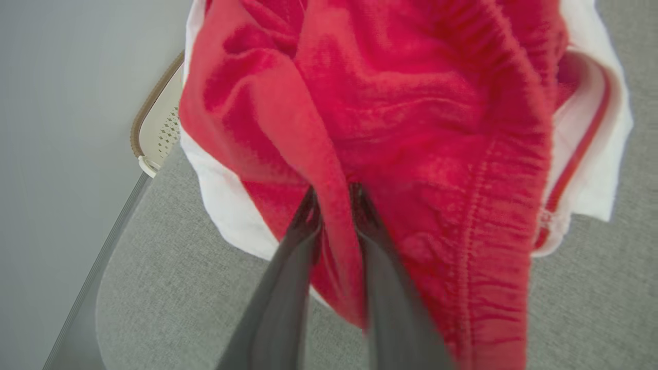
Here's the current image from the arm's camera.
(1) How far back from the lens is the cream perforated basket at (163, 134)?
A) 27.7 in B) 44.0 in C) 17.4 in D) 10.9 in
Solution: C) 17.4 in
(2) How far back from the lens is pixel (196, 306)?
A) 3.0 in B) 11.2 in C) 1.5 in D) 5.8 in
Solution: D) 5.8 in
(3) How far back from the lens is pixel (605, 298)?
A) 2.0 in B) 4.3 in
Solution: B) 4.3 in
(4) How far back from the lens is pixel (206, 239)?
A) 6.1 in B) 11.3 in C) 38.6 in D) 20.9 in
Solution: A) 6.1 in
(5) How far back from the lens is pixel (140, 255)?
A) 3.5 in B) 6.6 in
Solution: B) 6.6 in
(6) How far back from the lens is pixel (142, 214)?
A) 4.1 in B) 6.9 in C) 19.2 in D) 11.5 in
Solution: B) 6.9 in
